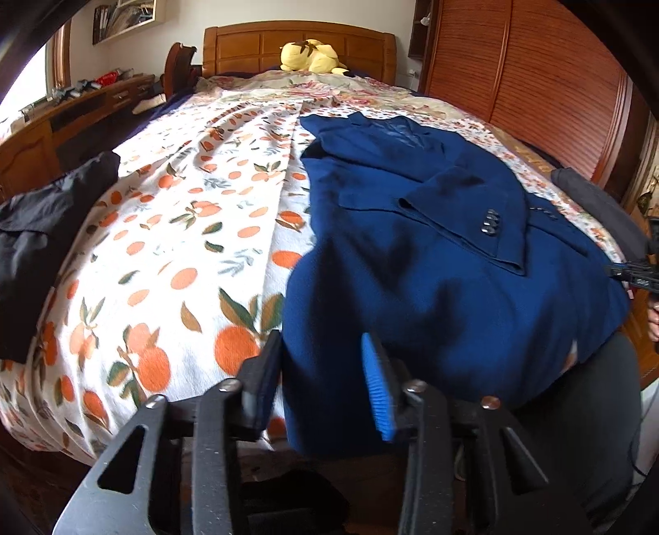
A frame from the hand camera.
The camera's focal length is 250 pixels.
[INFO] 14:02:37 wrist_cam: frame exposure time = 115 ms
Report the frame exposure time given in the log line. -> 115 ms
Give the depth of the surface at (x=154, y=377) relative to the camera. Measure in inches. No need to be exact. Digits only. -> 4
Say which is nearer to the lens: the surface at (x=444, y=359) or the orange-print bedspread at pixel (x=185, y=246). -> surface at (x=444, y=359)
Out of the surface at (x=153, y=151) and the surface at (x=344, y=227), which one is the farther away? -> surface at (x=153, y=151)
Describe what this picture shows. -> A blue garment with dark buttons is spread out on a bed with a fruit-print cover, with black gripper jaws in the foreground and a yellow plush toy by the headboard.
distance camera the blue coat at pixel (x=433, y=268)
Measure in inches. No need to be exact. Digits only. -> 6
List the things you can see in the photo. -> A bed with a fruit-print cover, a blue garment, folded dark fabric, a yellow plush toy, a wooden headboard, a wooden desk, a wall shelf and black gripper jaws.
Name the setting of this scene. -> It is a bedroom with wooden furniture.
